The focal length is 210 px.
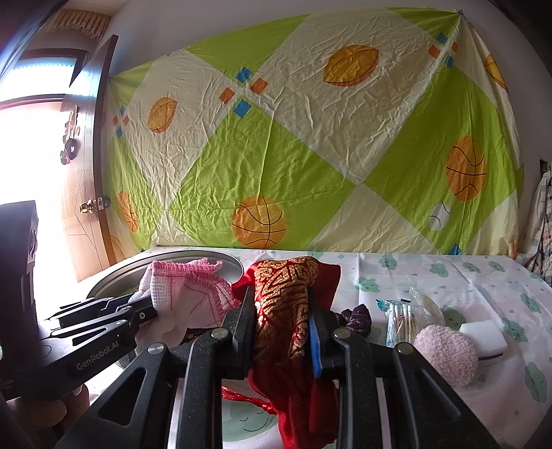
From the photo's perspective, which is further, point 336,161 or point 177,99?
point 177,99

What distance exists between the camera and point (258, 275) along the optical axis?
4.53 inches

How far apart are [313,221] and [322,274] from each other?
38.2 centimetres

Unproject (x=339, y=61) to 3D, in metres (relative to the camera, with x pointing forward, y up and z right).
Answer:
(0.346, 0.402, 0.140)

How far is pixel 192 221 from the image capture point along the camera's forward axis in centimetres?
59.1

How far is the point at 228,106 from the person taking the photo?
45.1 cm

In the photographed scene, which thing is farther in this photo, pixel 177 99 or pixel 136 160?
pixel 136 160

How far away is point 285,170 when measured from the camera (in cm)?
46.3

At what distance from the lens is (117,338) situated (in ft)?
0.275

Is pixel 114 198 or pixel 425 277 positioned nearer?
pixel 425 277

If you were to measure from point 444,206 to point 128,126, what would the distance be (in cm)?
102.8

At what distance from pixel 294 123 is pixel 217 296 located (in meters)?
0.410

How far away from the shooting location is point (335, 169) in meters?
0.434

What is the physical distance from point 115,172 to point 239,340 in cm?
90.6

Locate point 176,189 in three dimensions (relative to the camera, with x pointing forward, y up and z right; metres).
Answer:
(0.568, 0.143, -0.305)

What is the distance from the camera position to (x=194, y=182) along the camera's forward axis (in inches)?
21.40

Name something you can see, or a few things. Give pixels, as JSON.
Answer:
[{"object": "pink fluffy ball", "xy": [447, 354]}, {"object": "white sponge", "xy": [483, 335]}]

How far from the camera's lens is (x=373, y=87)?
1.137ft
